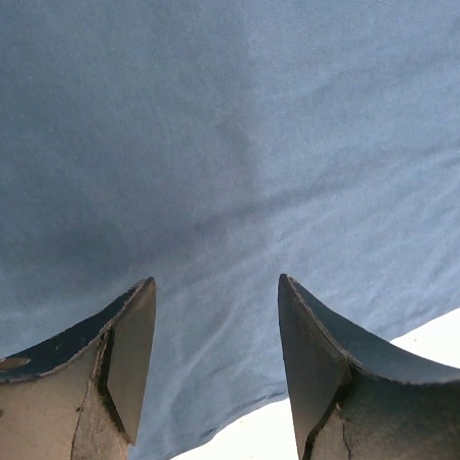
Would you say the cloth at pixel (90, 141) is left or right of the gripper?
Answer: left
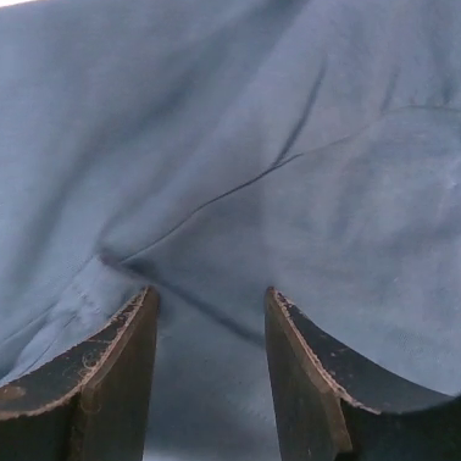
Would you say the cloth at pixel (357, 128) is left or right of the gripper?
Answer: right
